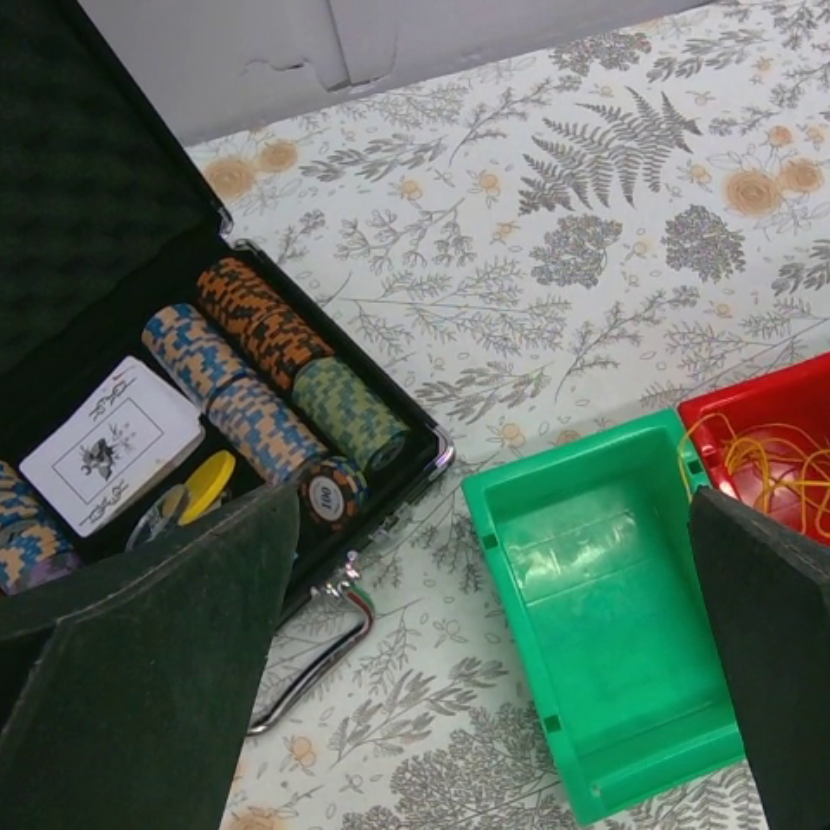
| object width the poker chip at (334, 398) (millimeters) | 35 |
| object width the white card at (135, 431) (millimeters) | 96 |
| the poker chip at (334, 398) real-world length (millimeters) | 74 |
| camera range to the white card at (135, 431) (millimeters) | 409 |
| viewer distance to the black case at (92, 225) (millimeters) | 391 |
